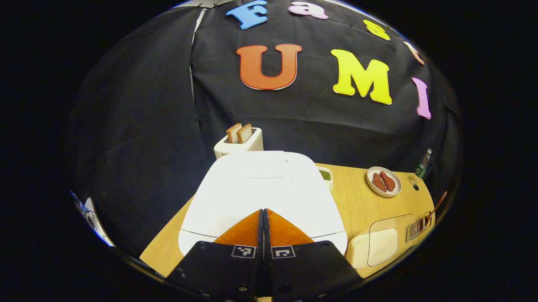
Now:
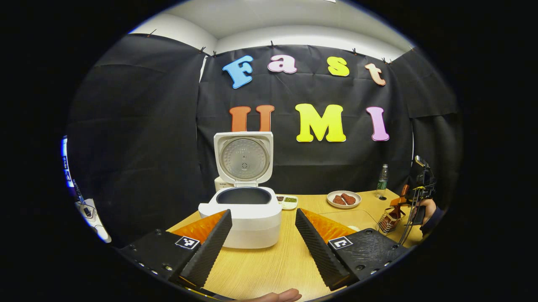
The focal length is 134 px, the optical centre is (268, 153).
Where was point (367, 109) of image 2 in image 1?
[413, 78]
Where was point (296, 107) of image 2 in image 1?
[333, 52]
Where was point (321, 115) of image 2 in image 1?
[364, 68]
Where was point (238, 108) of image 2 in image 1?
[248, 47]
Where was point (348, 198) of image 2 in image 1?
[388, 180]
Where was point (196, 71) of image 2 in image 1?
[191, 22]
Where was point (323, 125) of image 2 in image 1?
[367, 79]
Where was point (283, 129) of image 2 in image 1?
[314, 74]
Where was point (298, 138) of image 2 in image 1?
[335, 88]
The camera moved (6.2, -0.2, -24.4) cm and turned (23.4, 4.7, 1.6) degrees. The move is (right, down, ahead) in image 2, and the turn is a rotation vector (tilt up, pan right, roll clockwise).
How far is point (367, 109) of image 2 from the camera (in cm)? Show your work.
Match in image 1: (413, 78)
Lens distortion: too large to triangulate
Depth: about 72.2 cm
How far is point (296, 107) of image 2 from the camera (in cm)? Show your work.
Match in image 1: (333, 52)
Lens distortion: too large to triangulate
Depth: about 84.6 cm
